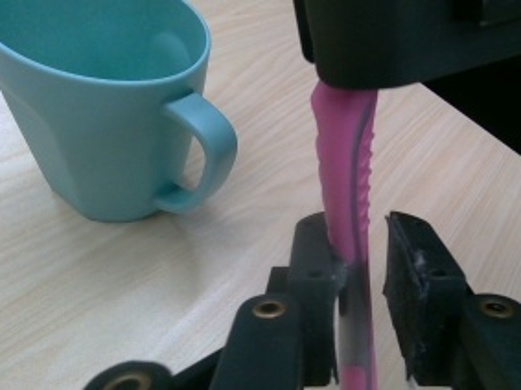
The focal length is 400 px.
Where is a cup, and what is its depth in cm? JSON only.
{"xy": [98, 61], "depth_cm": 21.2}
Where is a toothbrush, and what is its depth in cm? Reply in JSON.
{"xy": [345, 107], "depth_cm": 7.6}
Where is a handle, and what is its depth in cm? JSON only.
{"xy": [190, 109], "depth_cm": 16.3}
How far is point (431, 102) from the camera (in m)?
0.424
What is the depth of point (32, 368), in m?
0.170
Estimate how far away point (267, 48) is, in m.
0.373
